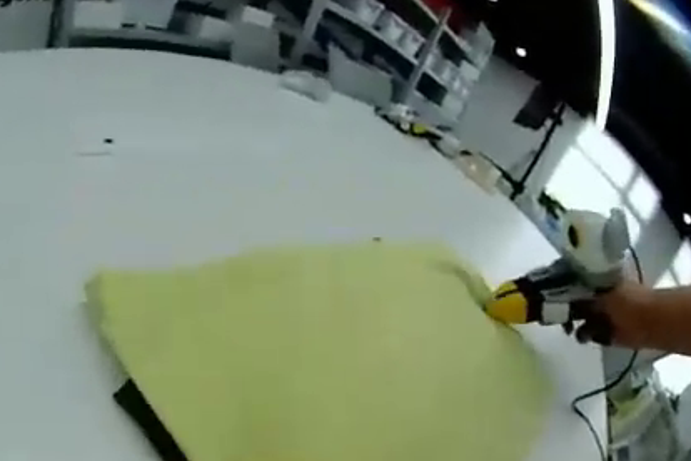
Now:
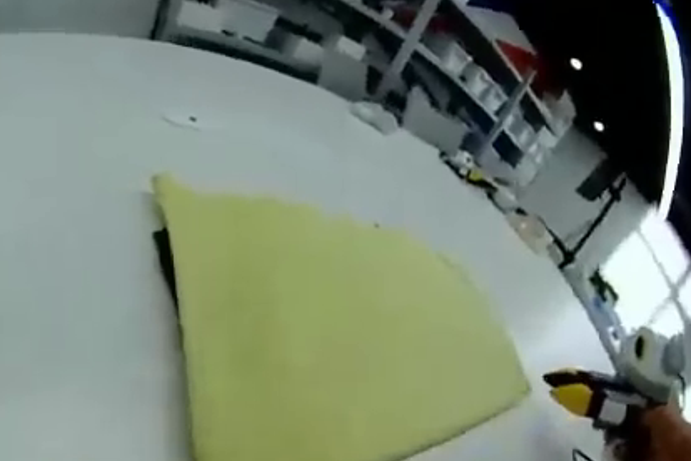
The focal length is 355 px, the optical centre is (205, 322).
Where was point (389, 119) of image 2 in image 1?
[322, 85]
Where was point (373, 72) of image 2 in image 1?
[284, 38]
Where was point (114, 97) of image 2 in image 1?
[6, 137]
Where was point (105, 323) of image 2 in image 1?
out of view
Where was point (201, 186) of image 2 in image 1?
[144, 256]
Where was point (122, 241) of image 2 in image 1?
[59, 407]
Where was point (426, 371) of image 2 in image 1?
[465, 430]
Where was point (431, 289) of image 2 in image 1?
[441, 308]
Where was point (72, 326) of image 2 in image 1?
out of view
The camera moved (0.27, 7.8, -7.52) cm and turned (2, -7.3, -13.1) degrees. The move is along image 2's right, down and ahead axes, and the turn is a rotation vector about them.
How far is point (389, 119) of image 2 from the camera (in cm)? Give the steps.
Match in image 1: (322, 85)
Lens distortion: too large to triangulate
Estimated depth ~ 75.3 cm
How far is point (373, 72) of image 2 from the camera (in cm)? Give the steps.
Match in image 1: (284, 38)
Lens distortion: too large to triangulate
Estimated depth ~ 192.0 cm
